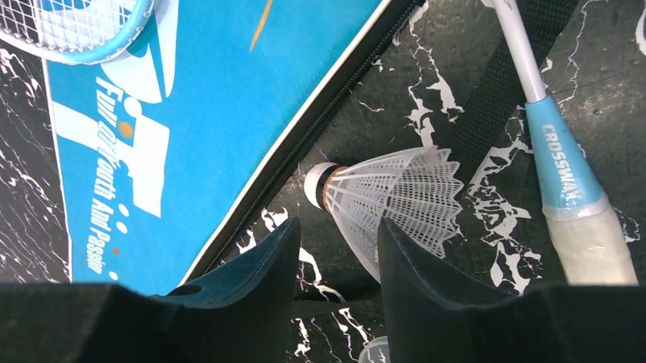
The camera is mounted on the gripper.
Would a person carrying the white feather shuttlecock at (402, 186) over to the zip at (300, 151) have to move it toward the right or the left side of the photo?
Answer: left
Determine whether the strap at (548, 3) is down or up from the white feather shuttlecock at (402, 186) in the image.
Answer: up
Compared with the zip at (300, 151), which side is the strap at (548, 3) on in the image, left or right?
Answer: right
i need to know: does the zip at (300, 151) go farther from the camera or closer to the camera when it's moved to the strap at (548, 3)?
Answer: closer
